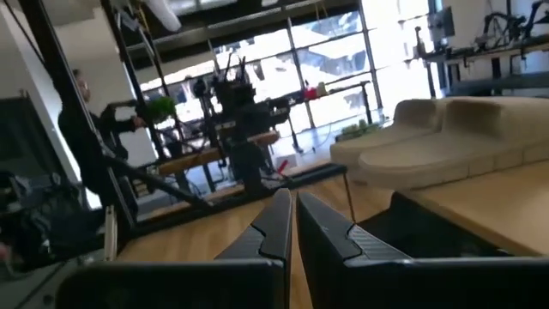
How far away does point (470, 86) sit from the point where this was shot? Tell me briefly.
Approximately 3.43 m.

How far off is point (309, 103) from whoever took this picture? Tell me briefly.
Estimated at 4.44 m.

Work out how far point (387, 77) is from the camera's viewpoint. Tell me briefly.
The camera is 4.38 m from point (387, 77).

How far away from the viewer does point (369, 87) sit? Tell me briefly.
4.40 m or so.

